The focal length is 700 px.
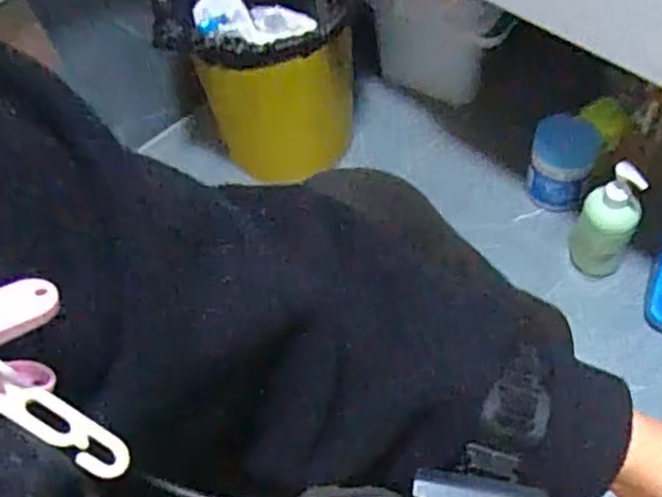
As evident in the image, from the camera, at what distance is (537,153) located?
0.964 meters

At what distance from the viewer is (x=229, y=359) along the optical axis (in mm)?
421

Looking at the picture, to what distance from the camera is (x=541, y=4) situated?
106.4 cm

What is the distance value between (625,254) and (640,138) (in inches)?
6.72

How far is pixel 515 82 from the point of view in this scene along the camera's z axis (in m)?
1.077

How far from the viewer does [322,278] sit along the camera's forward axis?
1.317 feet

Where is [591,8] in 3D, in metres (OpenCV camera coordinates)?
(0.408, -0.370, 1.075)

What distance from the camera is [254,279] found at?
1.298 ft

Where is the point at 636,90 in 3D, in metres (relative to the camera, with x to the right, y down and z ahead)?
(0.409, -0.208, 0.905)

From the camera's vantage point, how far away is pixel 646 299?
0.885m

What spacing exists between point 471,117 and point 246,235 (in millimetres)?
850

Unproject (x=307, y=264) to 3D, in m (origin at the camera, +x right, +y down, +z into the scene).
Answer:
(-0.011, 0.010, 0.390)

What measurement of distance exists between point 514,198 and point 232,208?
2.403 ft

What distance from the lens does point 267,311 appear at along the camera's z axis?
0.413m

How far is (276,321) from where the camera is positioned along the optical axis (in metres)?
0.419
